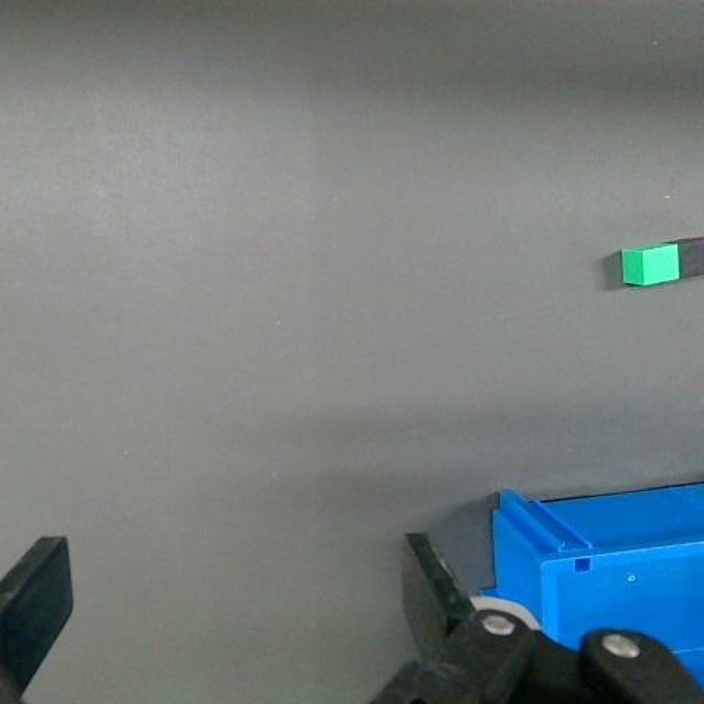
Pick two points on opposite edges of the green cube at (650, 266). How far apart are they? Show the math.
Real size: about 3.7 cm
Edge pixels: (650, 245), (650, 283)
Size in pixels = 283 - 245 = 38 px
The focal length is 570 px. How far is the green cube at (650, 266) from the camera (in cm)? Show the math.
Distance from the camera = focal length * real size / size in pixels = 570 * 3.7 / 38 = 55.5 cm
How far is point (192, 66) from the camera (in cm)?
54.7
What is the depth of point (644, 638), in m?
0.097
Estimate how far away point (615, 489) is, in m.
0.626
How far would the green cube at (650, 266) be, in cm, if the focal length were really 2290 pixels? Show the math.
Distance from the camera = focal length * real size / size in pixels = 2290 * 3.7 / 38 = 223.0 cm
